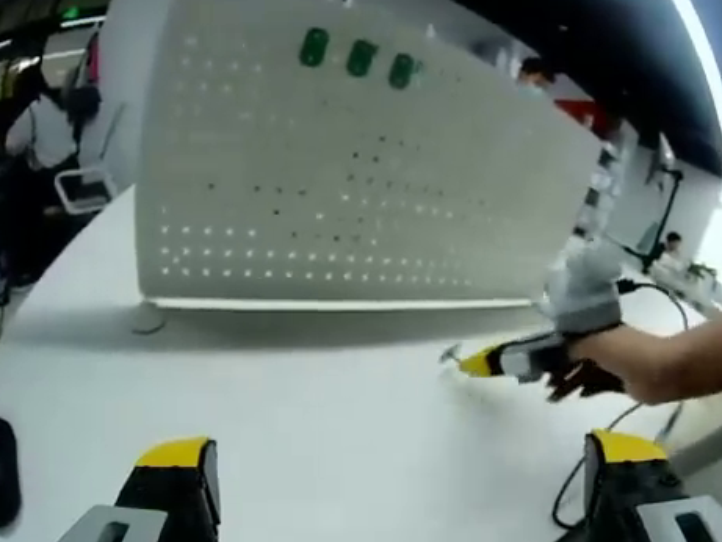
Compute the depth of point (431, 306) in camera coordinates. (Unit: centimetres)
52.2 cm

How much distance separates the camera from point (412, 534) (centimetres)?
18.5 cm

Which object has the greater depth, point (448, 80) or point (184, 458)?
point (448, 80)

